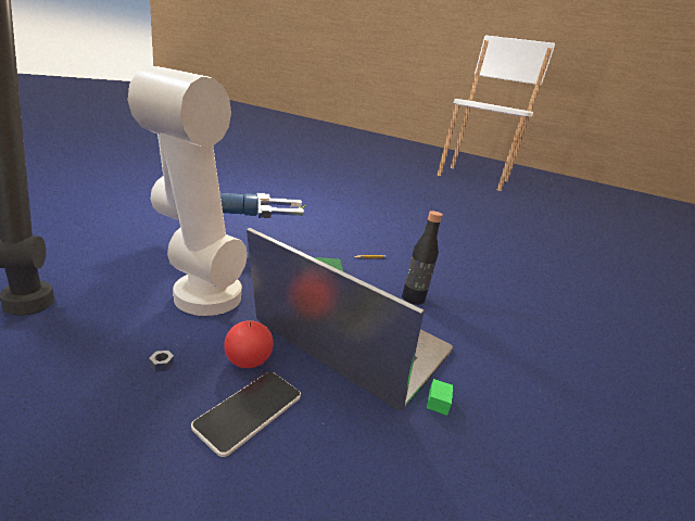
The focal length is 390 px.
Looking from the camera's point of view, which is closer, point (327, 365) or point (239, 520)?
point (239, 520)

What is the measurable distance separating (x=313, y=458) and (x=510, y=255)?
1097mm

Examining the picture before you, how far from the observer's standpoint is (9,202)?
656mm

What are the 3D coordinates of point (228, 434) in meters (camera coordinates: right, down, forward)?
(-0.167, 0.245, 0.546)

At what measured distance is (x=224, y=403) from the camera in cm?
59.4

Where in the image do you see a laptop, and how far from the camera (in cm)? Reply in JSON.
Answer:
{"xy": [343, 321], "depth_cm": 62.9}

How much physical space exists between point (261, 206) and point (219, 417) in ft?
1.929

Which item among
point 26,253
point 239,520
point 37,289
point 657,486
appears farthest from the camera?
point 37,289

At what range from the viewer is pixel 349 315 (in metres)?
0.613

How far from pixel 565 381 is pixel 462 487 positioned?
15.05 inches

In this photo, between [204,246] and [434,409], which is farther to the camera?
[204,246]

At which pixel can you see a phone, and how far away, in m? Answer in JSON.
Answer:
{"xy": [244, 414], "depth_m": 0.582}

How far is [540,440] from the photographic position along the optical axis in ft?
2.090

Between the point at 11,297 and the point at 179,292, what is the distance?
277 millimetres

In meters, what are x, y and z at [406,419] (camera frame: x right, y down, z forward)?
(0.096, 0.258, 0.632)

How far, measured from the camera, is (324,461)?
54.1cm

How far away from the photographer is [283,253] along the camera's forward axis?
0.646 m

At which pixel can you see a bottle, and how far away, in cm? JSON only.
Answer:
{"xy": [422, 262], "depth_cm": 92.2}

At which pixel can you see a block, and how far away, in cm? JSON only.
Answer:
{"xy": [440, 396], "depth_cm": 65.3}

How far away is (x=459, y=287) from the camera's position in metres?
1.099

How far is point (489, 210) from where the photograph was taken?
1.920 meters
